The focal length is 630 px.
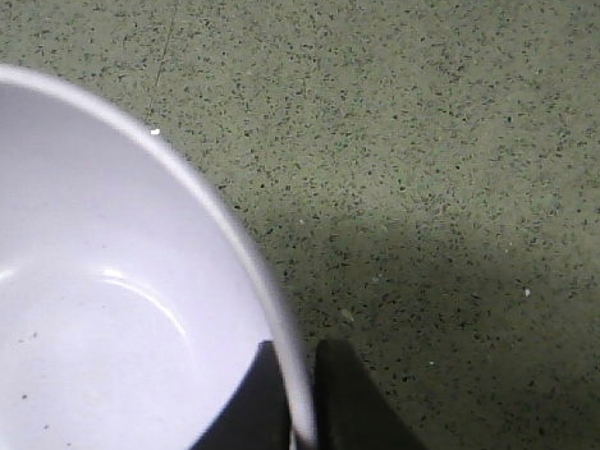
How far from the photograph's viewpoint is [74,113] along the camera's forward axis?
0.13 meters

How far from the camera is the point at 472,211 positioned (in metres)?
0.33

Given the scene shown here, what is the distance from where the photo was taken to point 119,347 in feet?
0.53

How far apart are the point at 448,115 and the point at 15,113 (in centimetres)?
25.6

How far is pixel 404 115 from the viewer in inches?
13.63

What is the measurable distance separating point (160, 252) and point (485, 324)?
20.0 cm

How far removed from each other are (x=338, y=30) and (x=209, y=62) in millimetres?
76

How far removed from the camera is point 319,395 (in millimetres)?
99

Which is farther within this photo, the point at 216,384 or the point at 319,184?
the point at 319,184

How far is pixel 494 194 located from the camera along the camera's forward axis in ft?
1.07

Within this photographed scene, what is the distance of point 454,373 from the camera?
29.6 cm

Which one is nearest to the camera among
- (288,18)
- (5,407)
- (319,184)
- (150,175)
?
(150,175)

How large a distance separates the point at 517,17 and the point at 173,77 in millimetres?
200

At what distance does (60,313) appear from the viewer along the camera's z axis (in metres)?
0.16

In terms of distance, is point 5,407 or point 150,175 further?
point 5,407

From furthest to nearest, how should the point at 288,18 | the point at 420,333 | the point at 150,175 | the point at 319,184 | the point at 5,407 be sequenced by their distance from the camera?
the point at 288,18 → the point at 319,184 → the point at 420,333 → the point at 5,407 → the point at 150,175

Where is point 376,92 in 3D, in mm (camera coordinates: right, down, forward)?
(43, -73, 352)

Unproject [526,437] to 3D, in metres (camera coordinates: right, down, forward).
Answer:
(0.101, 0.096, 0.285)

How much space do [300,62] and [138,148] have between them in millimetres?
241

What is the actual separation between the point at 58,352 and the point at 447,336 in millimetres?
193

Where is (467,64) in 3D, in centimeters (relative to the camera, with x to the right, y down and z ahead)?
(9.4, -9.0, 35.7)

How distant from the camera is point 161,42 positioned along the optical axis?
1.214 ft

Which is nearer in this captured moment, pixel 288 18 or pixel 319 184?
pixel 319 184
